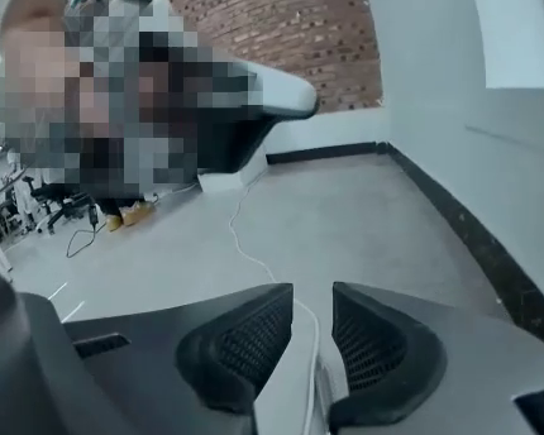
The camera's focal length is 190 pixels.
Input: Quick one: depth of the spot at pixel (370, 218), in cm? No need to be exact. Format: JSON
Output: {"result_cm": 58}
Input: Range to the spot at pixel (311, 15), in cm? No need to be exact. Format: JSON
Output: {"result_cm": 89}
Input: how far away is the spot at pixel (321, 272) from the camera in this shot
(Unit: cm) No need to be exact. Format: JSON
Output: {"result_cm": 45}
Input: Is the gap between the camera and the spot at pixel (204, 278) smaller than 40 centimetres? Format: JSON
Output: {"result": false}
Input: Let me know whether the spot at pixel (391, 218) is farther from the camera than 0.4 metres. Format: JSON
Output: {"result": true}
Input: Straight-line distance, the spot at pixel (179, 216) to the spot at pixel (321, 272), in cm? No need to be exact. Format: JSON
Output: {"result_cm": 86}
